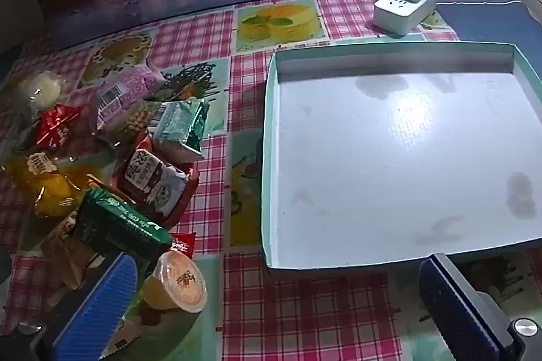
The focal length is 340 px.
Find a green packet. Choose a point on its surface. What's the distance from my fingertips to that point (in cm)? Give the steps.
Where the fingertips would meet: pixel (276, 247), depth ~ 12.9 cm
Green packet: pixel (178, 135), depth ~ 30.3 cm
Forward = object depth - fingertip depth = 30.3 - 12.9 = 17.4 cm
Right of the fingertips ~ -8.9 cm
Down from the fingertips ~ -5.3 cm
Distance = sqrt(forward**2 + right**2 + down**2) = sqrt(17.4**2 + (-8.9)**2 + (-5.3)**2) = 20.2 cm
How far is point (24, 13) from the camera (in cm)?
55.9
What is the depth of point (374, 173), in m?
0.276
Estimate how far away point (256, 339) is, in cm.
21.0
